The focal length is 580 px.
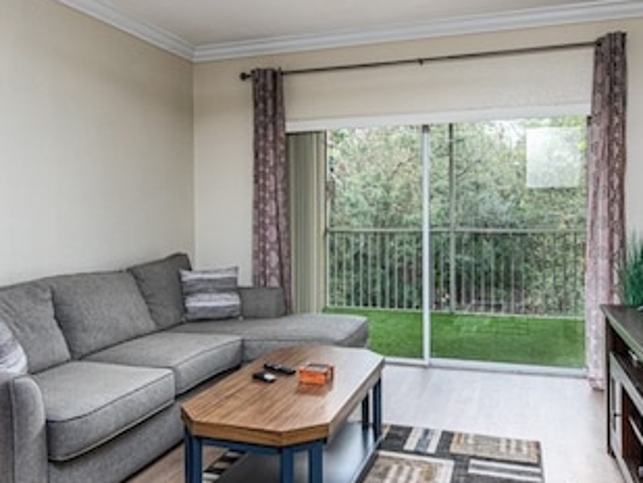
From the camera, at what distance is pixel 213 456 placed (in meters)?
3.06

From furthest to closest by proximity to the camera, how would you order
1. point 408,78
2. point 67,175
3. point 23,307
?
point 408,78
point 67,175
point 23,307

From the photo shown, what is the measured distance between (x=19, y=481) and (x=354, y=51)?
12.2 ft

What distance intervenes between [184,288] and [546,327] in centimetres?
277

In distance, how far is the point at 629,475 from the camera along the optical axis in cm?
260

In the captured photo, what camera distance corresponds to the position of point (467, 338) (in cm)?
470

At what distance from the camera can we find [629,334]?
2.43 metres

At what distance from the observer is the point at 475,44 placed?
436cm

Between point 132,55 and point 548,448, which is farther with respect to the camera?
point 132,55

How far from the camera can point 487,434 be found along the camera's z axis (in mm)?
3312

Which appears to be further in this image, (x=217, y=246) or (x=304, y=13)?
(x=217, y=246)

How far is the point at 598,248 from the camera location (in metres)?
4.05

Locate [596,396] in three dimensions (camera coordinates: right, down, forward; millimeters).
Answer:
(1845, 1034, 3922)

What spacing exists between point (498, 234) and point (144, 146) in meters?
2.82

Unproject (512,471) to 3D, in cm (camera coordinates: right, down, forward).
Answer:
(93, 111, 285)

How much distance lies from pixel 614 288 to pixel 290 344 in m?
2.26

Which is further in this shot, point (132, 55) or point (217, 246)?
point (217, 246)

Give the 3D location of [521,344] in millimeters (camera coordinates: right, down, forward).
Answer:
(1564, 798, 4566)

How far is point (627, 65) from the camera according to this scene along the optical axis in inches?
158

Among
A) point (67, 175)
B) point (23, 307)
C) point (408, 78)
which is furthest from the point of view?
point (408, 78)

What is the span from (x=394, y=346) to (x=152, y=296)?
6.61 ft

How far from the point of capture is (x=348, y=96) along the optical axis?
4722 mm

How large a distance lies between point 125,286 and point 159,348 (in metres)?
0.68
